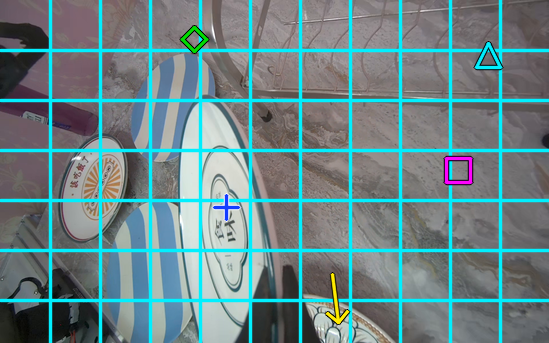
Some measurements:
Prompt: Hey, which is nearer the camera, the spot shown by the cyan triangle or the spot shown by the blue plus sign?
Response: spot shown by the blue plus sign

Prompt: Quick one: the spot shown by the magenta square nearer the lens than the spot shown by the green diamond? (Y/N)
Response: Y

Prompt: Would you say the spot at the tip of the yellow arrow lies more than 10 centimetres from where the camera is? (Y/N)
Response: Y

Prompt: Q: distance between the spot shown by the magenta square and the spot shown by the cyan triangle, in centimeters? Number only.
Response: 13.0

